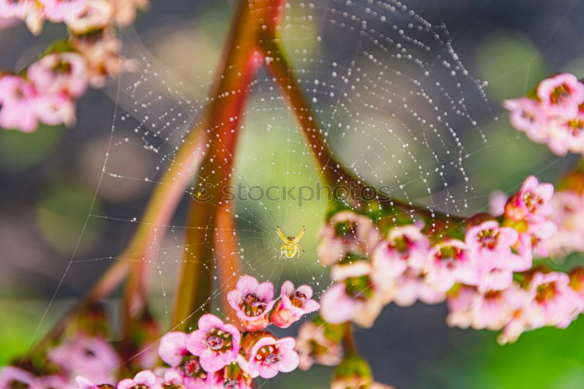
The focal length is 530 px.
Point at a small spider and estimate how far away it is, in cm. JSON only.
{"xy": [290, 245], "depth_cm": 16.5}
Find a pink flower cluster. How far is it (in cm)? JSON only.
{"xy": [266, 305], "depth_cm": 14.4}
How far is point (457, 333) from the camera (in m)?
0.177
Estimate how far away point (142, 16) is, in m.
0.152
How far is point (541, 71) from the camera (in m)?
0.162
